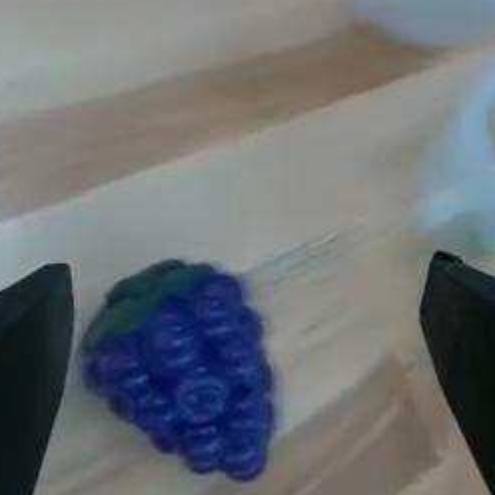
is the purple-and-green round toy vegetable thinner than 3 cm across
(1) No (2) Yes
(1) No
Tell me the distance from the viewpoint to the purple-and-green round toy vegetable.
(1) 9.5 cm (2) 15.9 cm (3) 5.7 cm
(2) 15.9 cm
